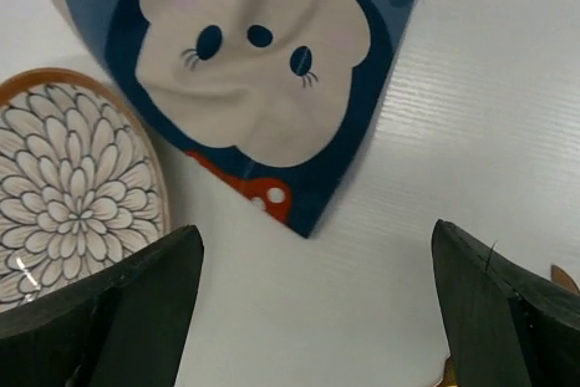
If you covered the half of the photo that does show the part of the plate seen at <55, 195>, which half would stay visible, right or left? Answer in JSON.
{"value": "right"}
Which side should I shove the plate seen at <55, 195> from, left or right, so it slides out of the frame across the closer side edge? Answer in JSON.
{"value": "right"}
